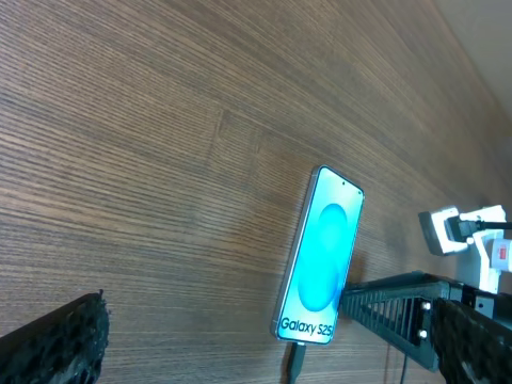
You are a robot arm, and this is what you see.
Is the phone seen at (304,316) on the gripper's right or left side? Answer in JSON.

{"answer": "right"}

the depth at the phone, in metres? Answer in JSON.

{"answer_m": 0.283}

